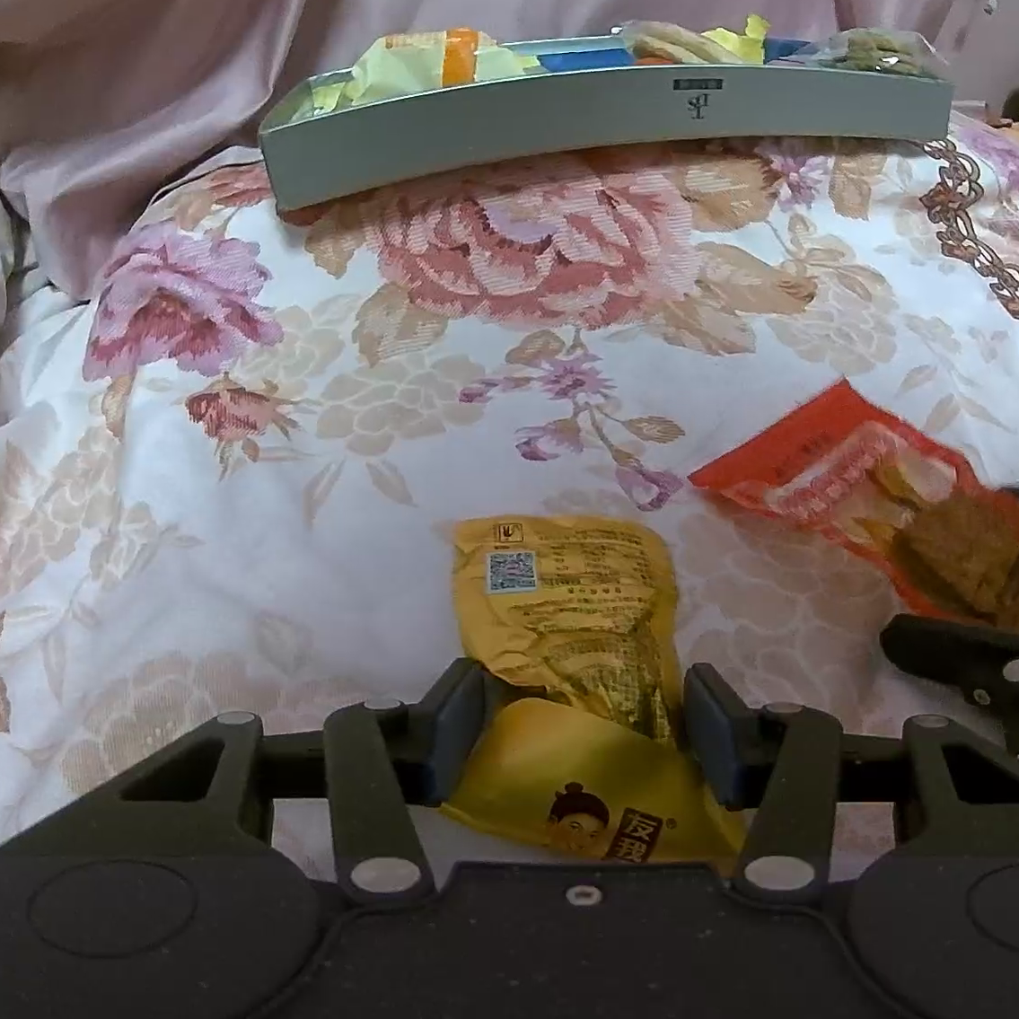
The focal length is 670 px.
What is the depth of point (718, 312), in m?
0.280
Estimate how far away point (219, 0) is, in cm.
28.2
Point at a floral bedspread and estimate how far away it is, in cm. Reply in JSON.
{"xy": [215, 474], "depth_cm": 21.3}
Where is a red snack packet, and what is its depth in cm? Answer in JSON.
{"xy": [843, 470], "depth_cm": 21.1}
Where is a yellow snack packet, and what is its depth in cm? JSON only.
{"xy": [564, 604], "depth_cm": 16.1}
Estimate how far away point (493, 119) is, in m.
0.235
